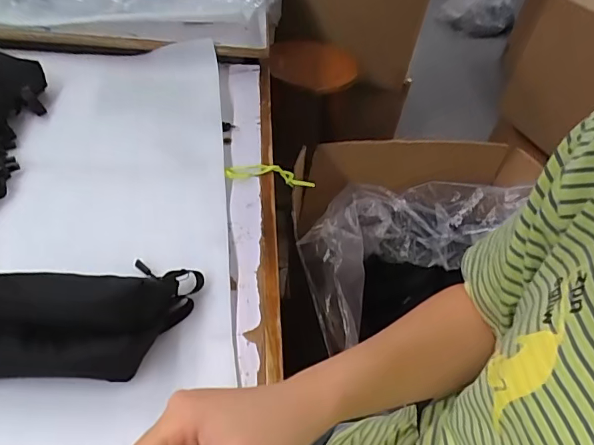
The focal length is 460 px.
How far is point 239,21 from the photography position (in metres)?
0.859

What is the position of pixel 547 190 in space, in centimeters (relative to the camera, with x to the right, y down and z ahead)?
(15.2, -1.9, 28.8)

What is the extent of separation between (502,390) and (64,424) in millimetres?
353

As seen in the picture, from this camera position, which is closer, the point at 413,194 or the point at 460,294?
the point at 460,294

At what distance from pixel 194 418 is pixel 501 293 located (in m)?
0.224

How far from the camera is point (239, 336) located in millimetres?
478

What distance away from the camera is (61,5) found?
2.637ft

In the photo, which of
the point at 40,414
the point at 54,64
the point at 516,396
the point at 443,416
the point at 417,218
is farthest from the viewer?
the point at 417,218

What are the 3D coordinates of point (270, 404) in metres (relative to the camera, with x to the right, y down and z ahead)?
(-0.016, 0.111, 0.278)

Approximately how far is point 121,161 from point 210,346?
13.02 inches

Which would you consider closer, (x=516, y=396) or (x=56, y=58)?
(x=516, y=396)

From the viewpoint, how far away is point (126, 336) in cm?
40.9

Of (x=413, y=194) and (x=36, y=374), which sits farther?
(x=413, y=194)

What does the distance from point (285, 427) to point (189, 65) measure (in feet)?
2.194

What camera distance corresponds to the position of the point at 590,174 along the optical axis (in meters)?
0.264

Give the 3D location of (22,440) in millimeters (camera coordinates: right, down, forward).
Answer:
(-233, 185, 378)

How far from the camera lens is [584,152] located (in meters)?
0.270

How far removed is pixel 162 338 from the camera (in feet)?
1.507

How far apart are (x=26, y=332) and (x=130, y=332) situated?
0.296 ft

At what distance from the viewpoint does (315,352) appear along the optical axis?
1.184 meters

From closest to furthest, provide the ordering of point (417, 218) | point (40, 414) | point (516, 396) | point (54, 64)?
point (516, 396) → point (40, 414) → point (54, 64) → point (417, 218)

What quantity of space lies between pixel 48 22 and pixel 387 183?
81.0 cm

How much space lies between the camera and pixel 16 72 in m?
0.713
